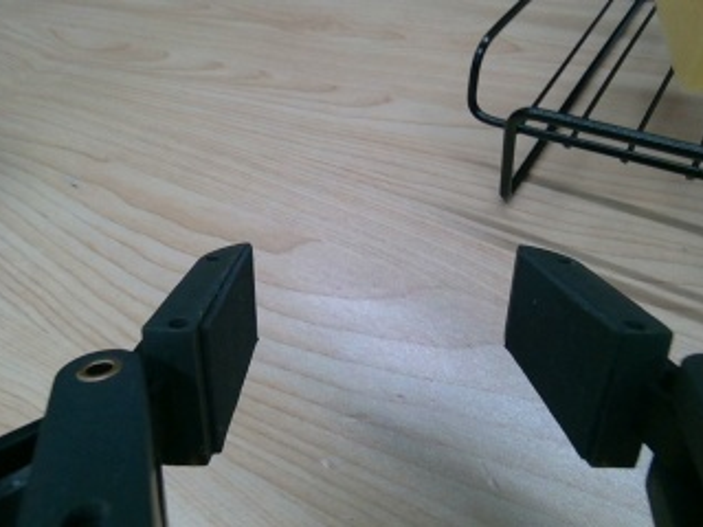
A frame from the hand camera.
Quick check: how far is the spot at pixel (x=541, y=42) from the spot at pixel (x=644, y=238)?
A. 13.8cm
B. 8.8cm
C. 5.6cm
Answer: A
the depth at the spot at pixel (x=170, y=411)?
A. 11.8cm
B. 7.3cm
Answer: B
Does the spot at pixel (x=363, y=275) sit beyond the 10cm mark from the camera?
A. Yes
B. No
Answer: A
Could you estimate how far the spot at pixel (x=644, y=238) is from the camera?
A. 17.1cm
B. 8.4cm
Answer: A
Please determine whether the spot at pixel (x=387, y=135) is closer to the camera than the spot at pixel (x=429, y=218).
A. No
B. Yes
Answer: A
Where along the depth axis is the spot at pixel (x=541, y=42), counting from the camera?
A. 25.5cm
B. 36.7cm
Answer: A
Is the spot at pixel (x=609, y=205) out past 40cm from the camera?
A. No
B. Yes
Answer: A
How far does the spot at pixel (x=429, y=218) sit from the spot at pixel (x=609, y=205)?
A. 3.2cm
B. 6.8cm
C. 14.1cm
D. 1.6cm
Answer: B
